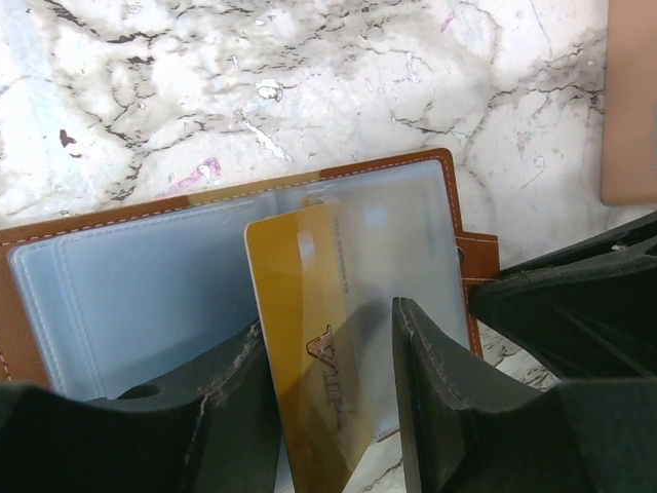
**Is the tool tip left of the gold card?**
no

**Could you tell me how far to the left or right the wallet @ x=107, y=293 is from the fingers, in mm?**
left by 61 mm

